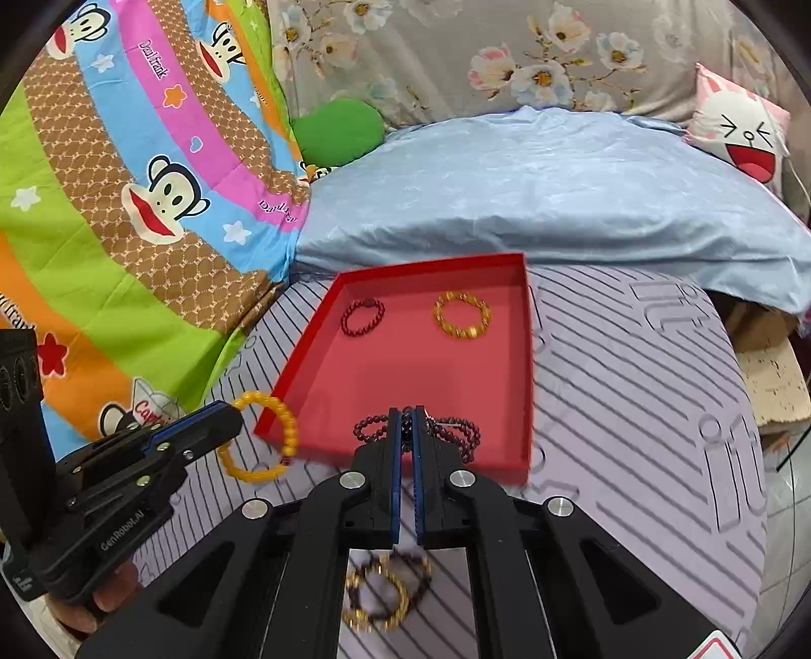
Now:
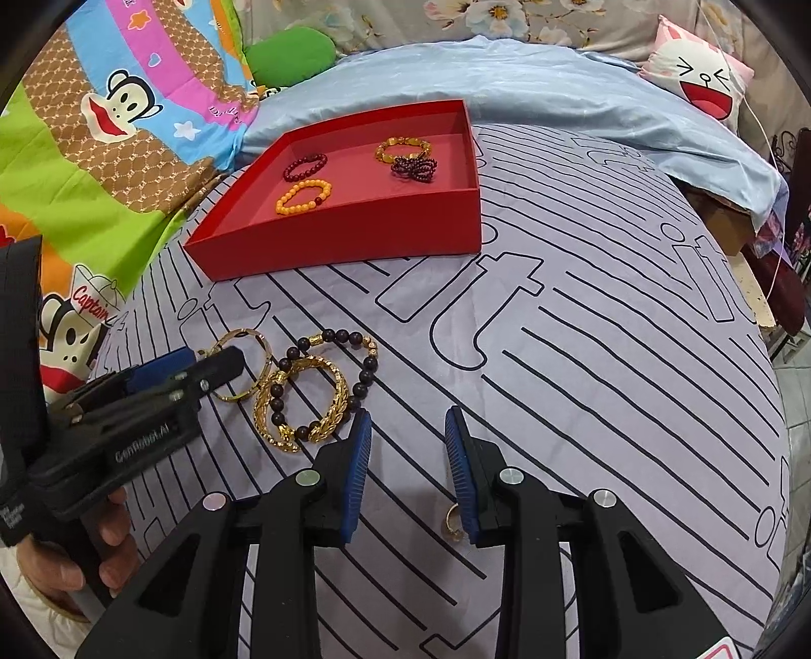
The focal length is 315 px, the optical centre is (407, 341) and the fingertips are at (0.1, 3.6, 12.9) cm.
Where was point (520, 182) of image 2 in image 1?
[576, 380]
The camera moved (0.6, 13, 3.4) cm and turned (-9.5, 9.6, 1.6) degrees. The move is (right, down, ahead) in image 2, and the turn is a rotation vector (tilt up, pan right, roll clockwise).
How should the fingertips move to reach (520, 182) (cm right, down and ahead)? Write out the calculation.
In image 1: (576, 380)
Lens distortion: too large to triangulate
Depth by eye ≈ 24.4 cm
Right of the camera ≈ 10.1 cm
Down from the camera ≈ -14.2 cm
From the fingertips = (right, down, depth) - fingertips = (10.1, -14.2, 24.4) - (0.1, 3.6, 12.9) = (10.0, -17.8, 11.5) cm
Between the fingers? no
